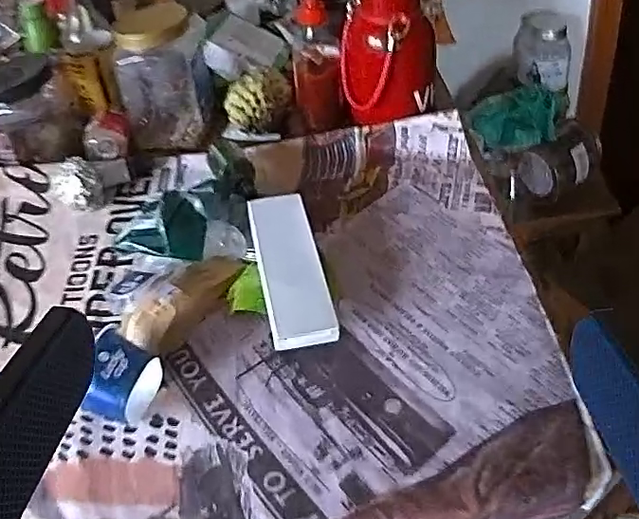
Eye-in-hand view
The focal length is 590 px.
Is the point at x=359, y=86 more than 25 cm from where the picture was taken? (Y/N) -> Y
Is the point at x=59, y=186 more than 40 cm from where the picture was taken? (Y/N) -> Y
Is the point at x=95, y=145 more than 50 cm from where the picture was taken? (Y/N) -> Y
Is the point at x=571, y=480 more than 80 cm from where the picture was taken? (Y/N) -> N
Is the point at x=296, y=72 more than 100 cm from where the picture was taken? (Y/N) -> N
Is the point at x=322, y=513 more than 20 cm from where the picture was taken? (Y/N) -> Y
Less than 100 cm from the camera: is that where the point at x=220, y=469 is? (Y/N) -> Y
